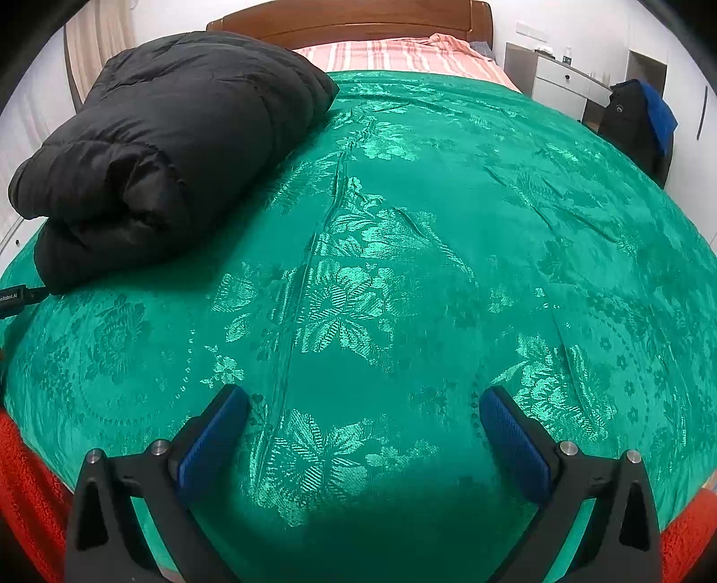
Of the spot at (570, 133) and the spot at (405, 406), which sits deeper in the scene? the spot at (570, 133)
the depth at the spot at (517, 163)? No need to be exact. 24 centimeters
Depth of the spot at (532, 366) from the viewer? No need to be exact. 11 centimeters
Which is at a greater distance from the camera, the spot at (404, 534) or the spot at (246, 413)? the spot at (246, 413)
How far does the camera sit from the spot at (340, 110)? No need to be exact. 35 centimeters
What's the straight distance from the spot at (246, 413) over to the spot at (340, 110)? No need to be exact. 43 centimeters
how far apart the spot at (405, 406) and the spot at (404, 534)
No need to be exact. 5 centimeters
